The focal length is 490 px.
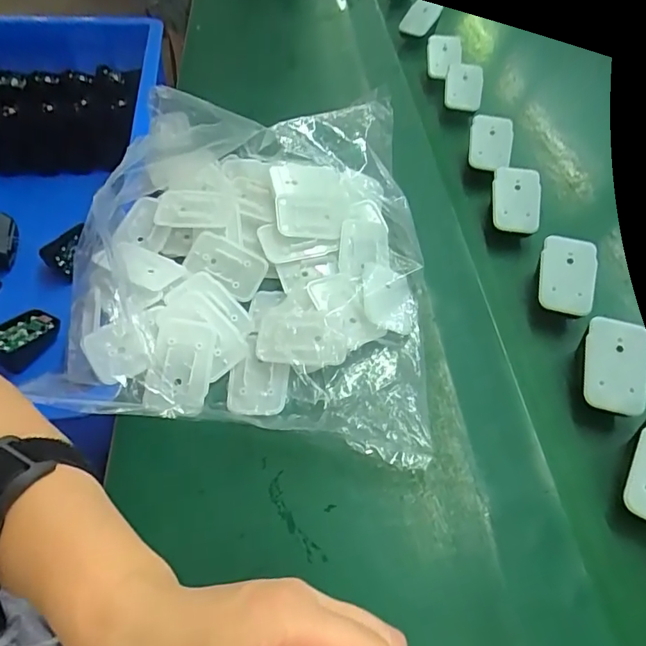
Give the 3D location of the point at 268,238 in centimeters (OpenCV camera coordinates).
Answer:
(-4.7, -7.3, 41.7)

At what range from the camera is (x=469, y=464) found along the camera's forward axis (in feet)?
1.065

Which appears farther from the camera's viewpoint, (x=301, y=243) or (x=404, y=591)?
(x=301, y=243)

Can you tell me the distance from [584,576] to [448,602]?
85 millimetres

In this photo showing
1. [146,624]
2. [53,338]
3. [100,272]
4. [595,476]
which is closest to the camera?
[146,624]

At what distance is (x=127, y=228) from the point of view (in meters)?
0.418

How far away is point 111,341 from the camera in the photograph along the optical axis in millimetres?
351

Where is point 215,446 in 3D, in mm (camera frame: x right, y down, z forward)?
(-74, 84, 331)

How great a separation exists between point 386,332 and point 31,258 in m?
0.445

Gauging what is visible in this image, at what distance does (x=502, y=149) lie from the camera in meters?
0.484

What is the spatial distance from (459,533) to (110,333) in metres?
0.273

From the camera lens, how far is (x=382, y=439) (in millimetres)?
317

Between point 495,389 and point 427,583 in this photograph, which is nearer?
point 427,583

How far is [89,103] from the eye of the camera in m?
0.630

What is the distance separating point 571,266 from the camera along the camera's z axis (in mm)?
389

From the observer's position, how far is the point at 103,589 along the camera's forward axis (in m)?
0.195

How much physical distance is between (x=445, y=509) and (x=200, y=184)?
33.4 centimetres

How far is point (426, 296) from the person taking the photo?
16.00 inches

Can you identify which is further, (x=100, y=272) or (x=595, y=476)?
(x=100, y=272)

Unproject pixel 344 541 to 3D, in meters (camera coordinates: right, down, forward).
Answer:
(0.013, 0.137, 0.304)

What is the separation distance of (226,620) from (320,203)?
1.069ft

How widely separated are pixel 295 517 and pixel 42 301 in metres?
0.424

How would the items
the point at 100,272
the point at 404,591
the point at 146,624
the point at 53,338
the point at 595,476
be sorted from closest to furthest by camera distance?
the point at 146,624 < the point at 404,591 < the point at 595,476 < the point at 100,272 < the point at 53,338
